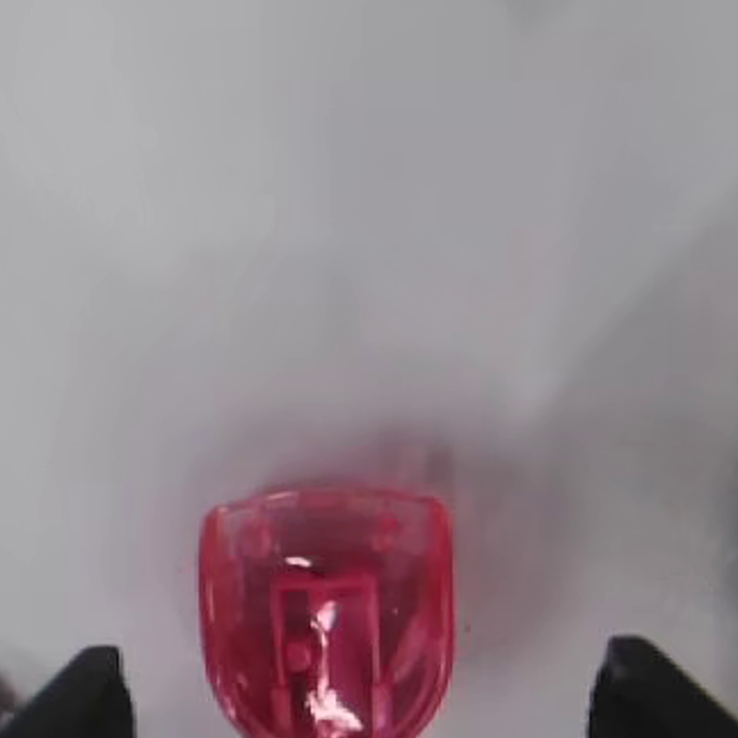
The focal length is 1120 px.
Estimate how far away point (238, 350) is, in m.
0.165
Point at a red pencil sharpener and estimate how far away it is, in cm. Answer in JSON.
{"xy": [323, 583], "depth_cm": 15.9}
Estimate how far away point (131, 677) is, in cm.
18.0
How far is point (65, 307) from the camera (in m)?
0.164
